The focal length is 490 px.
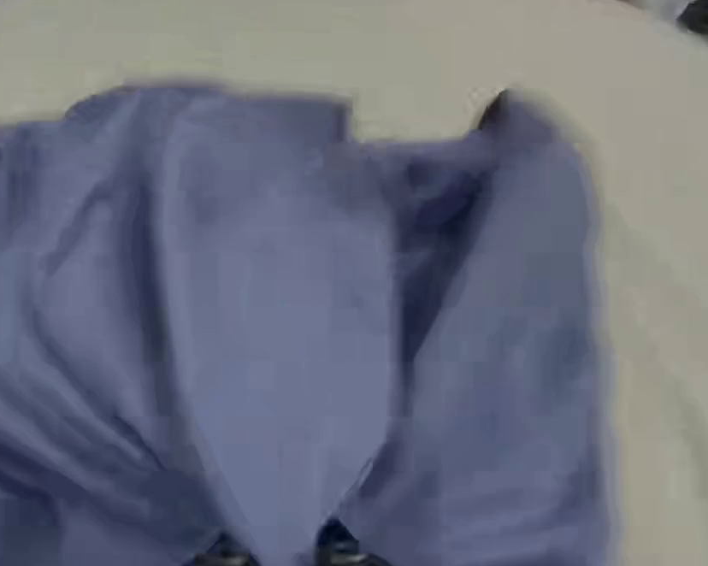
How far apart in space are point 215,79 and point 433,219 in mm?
208

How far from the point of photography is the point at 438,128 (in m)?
0.316

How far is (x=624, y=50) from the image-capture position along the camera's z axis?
0.523 m

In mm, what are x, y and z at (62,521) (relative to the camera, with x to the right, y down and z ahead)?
(-100, 85, 136)

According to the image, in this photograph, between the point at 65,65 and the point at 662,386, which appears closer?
the point at 662,386

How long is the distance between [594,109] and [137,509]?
17.20 inches

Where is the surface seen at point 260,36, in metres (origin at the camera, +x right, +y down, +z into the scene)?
(-0.073, -0.211, 0.377)

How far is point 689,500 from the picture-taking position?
17.9 centimetres

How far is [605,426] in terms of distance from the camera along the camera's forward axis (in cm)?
19.4

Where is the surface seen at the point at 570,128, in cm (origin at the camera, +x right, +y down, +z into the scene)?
(17.1, -12.0, 35.0)

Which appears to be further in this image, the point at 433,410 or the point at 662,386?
the point at 662,386

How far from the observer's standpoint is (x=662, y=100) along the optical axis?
0.438 m

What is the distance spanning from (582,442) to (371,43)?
35.1cm

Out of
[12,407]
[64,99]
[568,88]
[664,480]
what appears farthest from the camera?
[568,88]

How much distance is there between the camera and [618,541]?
16.6 centimetres

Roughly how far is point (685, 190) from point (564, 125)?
0.362 feet

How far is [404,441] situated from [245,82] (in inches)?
10.74

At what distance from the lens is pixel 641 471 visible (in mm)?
185

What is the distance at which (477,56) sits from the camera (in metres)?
0.407

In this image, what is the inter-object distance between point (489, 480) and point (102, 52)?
414 millimetres

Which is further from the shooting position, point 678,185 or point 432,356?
point 678,185

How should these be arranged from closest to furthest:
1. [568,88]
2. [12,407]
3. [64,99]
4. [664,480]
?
[12,407] < [664,480] < [64,99] < [568,88]

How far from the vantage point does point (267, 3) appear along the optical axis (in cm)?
43.2
